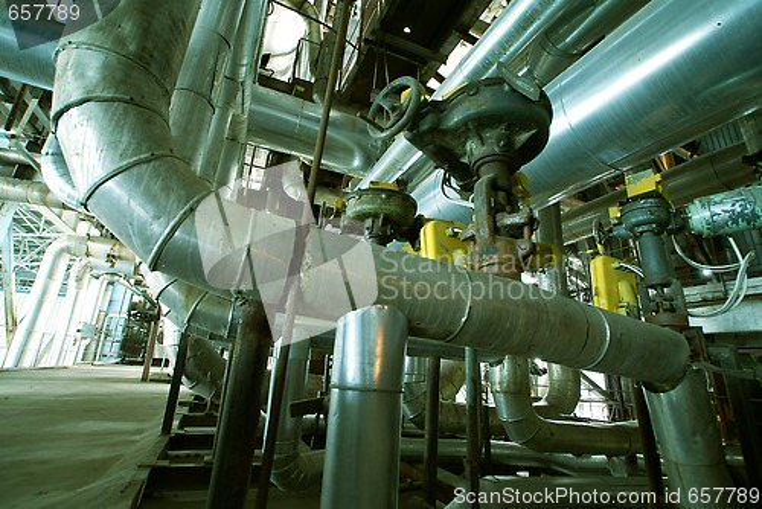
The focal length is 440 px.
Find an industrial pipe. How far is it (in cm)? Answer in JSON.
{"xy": [677, 185], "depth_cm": 466.6}
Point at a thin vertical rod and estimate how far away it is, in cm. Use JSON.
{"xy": [176, 384], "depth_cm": 389.3}
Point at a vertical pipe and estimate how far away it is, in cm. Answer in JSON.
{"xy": [648, 444], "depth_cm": 263.1}
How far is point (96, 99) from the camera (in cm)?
169.6
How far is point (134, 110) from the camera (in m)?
1.722
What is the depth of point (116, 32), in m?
1.809
